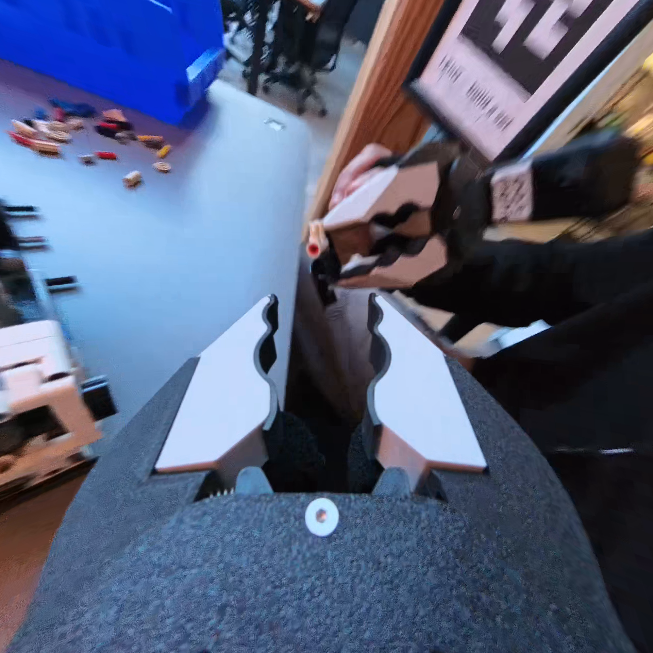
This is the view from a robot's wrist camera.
What's the distance from my viewpoint to the surface at <307, 131>? A rough figure will do. ~0.48 metres
How much is the distance from the surface at <307, 131> to the surface at <501, 582>? A rough figure will do. ~0.58 metres
Is the surface at <231, 116> more than 0.2 metres from where the picture was taken? Yes
Please tell me the depth of the surface at <313, 357> as seen from the camera. A rough figure will do. ~0.45 metres
What's the distance to the surface at <328, 67> from the camera position? A rough figure will do. ~2.70 metres
